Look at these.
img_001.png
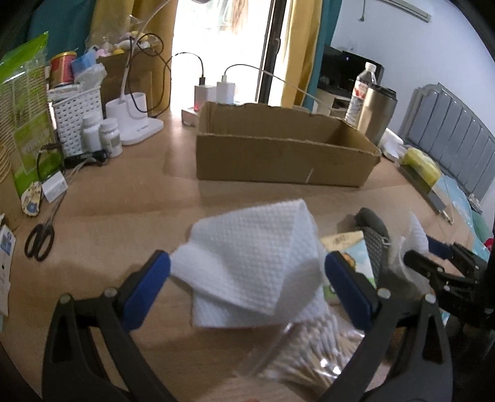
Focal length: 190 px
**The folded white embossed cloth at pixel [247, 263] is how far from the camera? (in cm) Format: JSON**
{"estimate_cm": 12.3}

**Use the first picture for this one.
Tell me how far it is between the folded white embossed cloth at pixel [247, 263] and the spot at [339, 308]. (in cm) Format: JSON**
{"estimate_cm": 10.0}

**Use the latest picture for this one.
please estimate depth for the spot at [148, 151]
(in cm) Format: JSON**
{"estimate_cm": 27.0}

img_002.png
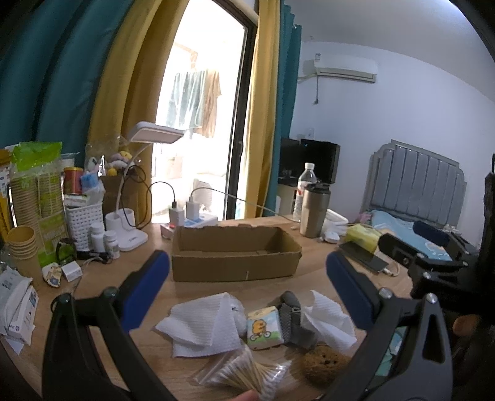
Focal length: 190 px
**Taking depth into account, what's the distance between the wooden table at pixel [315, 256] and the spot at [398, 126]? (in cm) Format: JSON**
{"estimate_cm": 219.2}

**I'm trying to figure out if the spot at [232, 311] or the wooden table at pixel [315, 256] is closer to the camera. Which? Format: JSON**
{"estimate": "spot at [232, 311]"}

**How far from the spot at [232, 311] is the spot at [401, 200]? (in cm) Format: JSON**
{"estimate_cm": 236.5}

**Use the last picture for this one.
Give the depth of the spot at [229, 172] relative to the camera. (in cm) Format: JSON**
{"estimate_cm": 144.5}

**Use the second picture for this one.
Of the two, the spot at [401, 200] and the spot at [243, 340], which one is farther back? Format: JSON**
{"estimate": "spot at [401, 200]"}

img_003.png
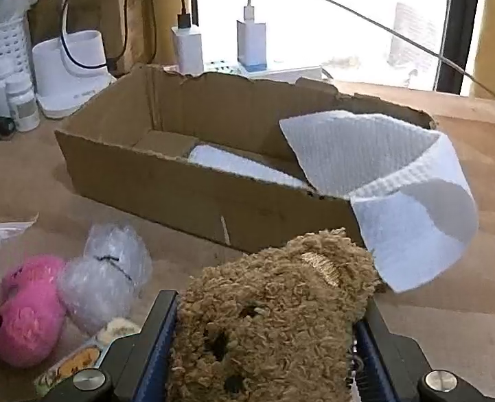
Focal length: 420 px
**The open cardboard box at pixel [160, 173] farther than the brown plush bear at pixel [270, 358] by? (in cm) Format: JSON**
{"estimate_cm": 17.0}

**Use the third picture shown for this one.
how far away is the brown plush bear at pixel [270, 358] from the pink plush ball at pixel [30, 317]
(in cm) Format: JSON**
{"estimate_cm": 17.0}

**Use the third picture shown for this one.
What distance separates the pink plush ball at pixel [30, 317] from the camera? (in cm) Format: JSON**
{"estimate_cm": 20.1}

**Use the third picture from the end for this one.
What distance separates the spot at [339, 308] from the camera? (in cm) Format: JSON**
{"estimate_cm": 13.4}

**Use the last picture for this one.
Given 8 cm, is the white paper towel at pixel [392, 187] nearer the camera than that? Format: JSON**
{"estimate": false}

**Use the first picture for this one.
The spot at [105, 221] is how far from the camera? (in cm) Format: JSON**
{"estimate_cm": 16.7}

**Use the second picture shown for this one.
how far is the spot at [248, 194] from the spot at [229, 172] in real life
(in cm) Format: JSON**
{"estimate_cm": 32.4}

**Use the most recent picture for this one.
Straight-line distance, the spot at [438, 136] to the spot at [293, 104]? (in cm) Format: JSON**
{"estimate_cm": 13.2}

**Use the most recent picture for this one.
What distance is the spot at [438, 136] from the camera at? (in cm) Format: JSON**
{"estimate_cm": 22.9}

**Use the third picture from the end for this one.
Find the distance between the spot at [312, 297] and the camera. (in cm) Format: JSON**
{"estimate_cm": 10.4}

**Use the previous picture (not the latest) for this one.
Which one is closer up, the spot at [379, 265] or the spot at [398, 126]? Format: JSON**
{"estimate": "spot at [379, 265]"}

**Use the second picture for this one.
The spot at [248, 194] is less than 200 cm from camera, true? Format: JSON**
{"estimate": true}

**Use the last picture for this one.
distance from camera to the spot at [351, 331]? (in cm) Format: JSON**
{"estimate_cm": 9.6}

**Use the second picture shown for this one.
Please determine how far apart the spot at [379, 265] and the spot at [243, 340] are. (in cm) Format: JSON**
{"estimate_cm": 40.2}

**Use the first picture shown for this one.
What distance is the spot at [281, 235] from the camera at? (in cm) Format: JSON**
{"estimate_cm": 12.3}

